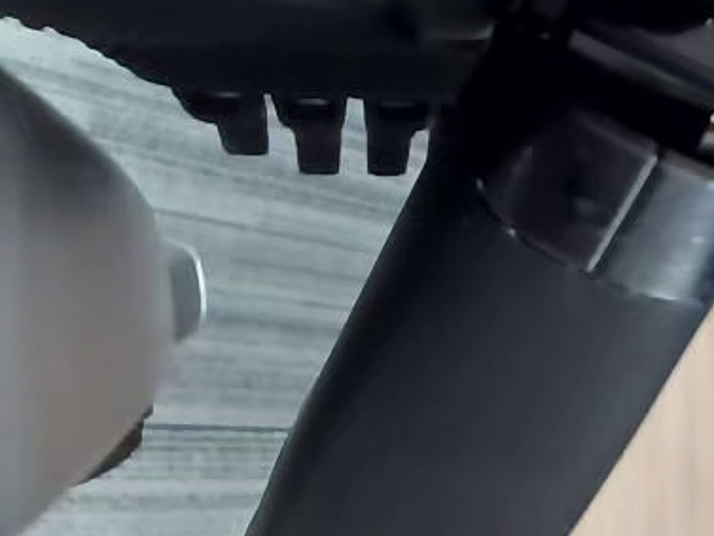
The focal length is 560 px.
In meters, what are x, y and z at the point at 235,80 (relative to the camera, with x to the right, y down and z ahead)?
(-0.017, -0.027, 0.084)

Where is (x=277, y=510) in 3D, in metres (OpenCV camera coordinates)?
(-0.009, 0.027, 0.065)

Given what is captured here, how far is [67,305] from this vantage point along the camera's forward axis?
0.324 ft

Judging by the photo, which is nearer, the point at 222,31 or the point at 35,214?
the point at 222,31

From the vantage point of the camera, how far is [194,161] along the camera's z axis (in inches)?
21.66

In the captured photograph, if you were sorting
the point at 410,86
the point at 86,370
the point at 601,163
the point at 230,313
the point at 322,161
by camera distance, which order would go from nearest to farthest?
the point at 601,163 → the point at 410,86 → the point at 86,370 → the point at 322,161 → the point at 230,313

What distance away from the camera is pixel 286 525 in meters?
0.063

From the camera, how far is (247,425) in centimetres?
53.4

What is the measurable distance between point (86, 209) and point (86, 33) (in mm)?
44

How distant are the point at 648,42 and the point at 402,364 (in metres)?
0.035

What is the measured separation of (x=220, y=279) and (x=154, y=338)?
1.396 ft

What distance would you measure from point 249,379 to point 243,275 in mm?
98

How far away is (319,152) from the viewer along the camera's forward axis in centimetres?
15.4

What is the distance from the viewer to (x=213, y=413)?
52.5cm

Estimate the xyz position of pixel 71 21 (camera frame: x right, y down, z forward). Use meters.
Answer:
(-0.029, -0.025, 0.062)

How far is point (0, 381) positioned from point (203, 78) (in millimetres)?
53

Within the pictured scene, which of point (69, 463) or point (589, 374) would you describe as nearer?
point (589, 374)

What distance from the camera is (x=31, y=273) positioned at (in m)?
0.093

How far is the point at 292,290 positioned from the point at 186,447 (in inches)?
6.65

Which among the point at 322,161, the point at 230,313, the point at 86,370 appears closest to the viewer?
the point at 86,370

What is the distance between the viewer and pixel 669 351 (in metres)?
0.048

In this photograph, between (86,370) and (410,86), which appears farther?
(86,370)

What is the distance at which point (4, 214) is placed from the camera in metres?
0.087
